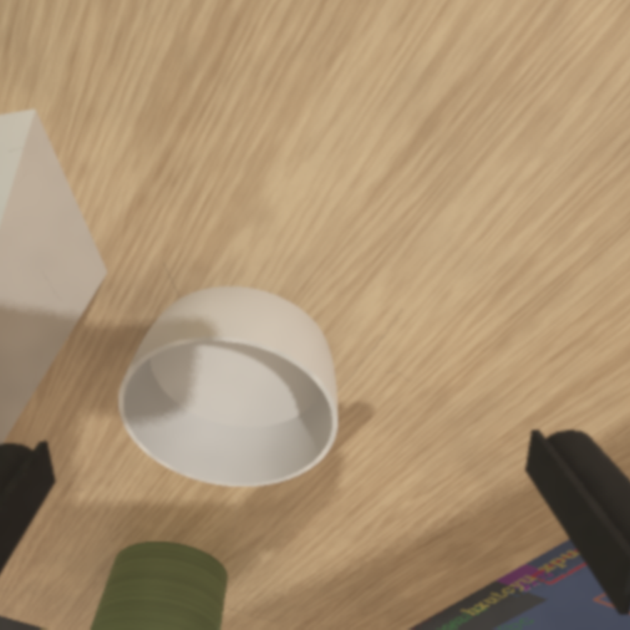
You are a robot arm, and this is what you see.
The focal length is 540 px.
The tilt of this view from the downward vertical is 38°.
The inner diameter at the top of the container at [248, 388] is 6.9cm.
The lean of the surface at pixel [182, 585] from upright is 1°.
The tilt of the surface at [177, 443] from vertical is 2°.
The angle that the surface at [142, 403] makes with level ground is 87°.
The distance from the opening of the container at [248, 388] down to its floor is 2.5cm.
